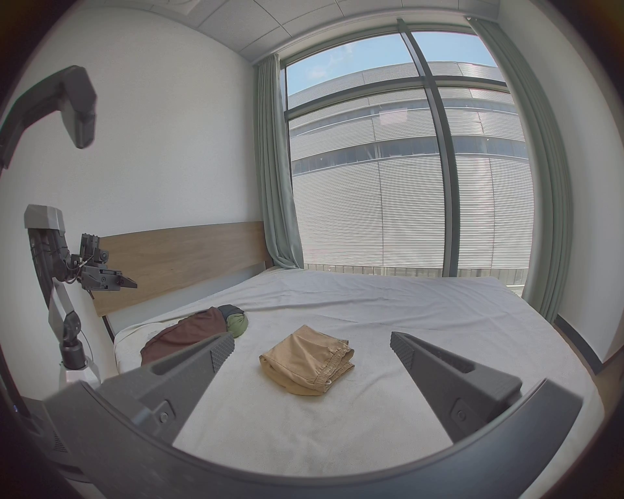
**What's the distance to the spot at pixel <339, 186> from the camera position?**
1424mm

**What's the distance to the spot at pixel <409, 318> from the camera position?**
649mm

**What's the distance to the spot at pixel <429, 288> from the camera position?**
895mm

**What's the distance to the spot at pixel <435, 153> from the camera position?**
1044mm

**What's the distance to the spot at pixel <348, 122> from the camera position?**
1299mm

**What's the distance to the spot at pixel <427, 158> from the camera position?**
1079mm

